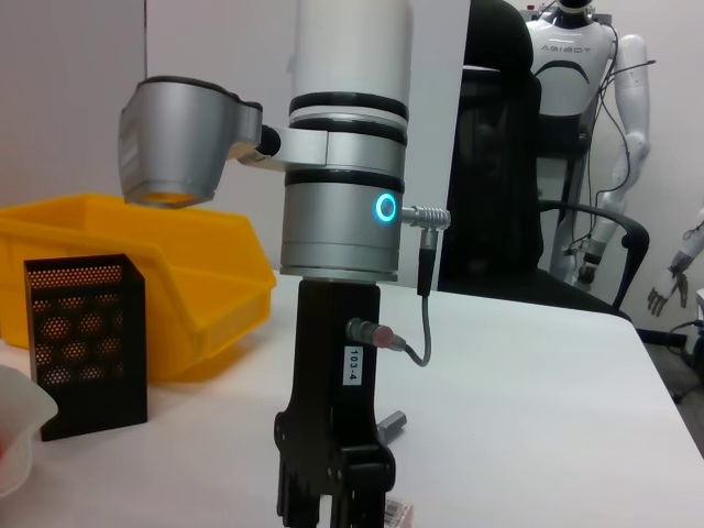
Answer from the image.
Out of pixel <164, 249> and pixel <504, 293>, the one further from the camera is pixel <504, 293>.
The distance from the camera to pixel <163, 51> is 854 millimeters.
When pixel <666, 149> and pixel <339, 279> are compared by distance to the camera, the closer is pixel <339, 279>.
